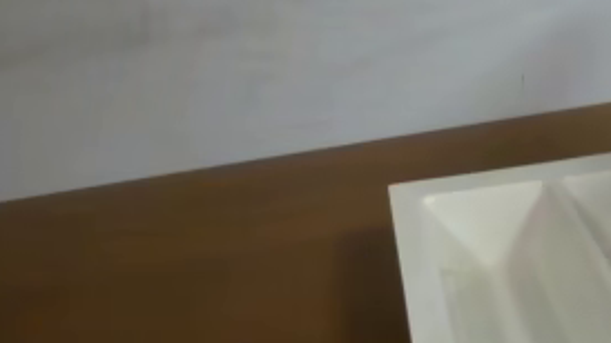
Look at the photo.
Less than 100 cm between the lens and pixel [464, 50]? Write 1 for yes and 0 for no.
1
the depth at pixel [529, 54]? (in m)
0.596
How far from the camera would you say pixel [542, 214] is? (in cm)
41.2
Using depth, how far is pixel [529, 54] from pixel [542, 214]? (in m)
0.225
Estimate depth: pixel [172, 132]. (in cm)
62.1
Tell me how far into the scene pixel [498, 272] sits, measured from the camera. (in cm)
42.5
